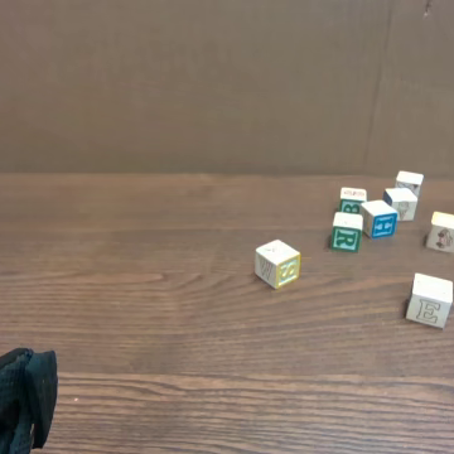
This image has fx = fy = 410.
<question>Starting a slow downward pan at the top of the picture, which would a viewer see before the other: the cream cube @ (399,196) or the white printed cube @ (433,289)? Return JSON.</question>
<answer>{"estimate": "the cream cube"}</answer>
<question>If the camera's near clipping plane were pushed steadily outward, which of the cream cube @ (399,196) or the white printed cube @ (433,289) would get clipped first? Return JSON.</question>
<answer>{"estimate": "the white printed cube"}</answer>
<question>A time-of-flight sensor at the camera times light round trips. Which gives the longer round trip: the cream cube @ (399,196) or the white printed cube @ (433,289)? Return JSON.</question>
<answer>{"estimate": "the cream cube"}</answer>
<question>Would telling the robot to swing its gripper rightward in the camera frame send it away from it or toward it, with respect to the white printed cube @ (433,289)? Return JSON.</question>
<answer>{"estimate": "toward it"}</answer>
